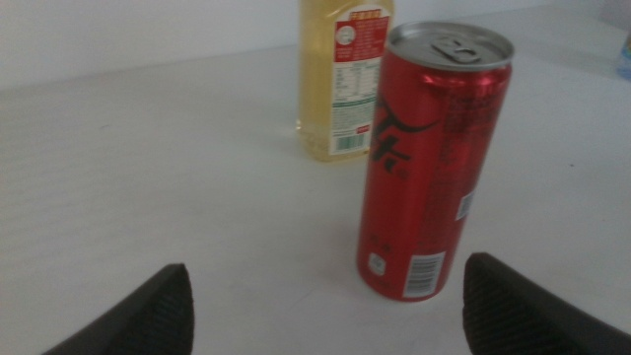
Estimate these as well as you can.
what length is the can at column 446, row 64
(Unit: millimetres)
The object referred to as the can at column 446, row 64 is roughly 153mm long.
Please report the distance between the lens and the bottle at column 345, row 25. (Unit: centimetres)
The bottle at column 345, row 25 lies at roughly 30.5cm from the camera.
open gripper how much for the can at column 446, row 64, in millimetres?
The width across the can at column 446, row 64 works out to 52mm.
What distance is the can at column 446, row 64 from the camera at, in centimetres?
From where the picture was taken, the can at column 446, row 64 is about 17.4cm away.
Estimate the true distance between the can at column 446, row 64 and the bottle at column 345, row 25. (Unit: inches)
The real-world distance between the can at column 446, row 64 and the bottle at column 345, row 25 is approximately 5.8in.
